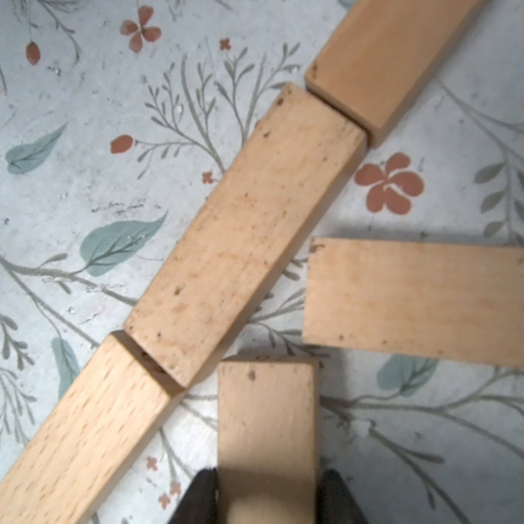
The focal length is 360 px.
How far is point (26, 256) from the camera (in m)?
0.12
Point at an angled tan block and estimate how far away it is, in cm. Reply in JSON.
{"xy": [119, 400], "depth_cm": 9.7}
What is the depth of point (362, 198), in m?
0.10
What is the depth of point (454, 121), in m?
0.10
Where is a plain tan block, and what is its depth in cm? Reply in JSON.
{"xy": [302, 153], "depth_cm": 9.0}
